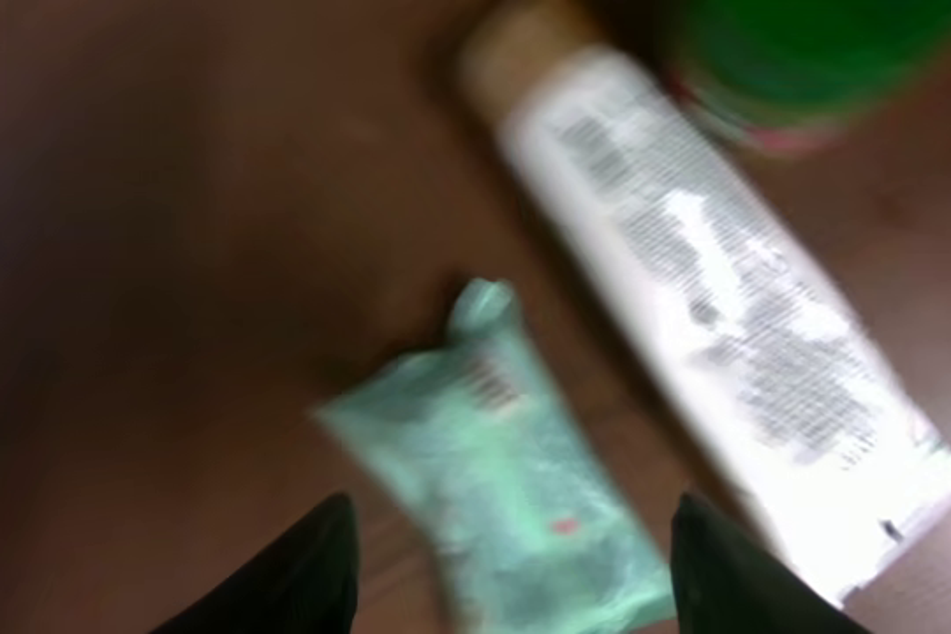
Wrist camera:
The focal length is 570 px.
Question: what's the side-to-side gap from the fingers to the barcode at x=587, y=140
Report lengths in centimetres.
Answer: right 2.5 centimetres

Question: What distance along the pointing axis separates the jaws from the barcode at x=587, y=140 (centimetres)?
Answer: approx. 11.5 centimetres

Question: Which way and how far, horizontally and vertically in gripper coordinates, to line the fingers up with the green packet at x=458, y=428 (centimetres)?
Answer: left 1.8 centimetres, down 5.6 centimetres

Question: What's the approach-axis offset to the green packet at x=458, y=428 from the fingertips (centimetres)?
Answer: approx. 10.5 centimetres

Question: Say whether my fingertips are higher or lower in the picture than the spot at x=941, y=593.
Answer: higher

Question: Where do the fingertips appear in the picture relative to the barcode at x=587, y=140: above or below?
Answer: below

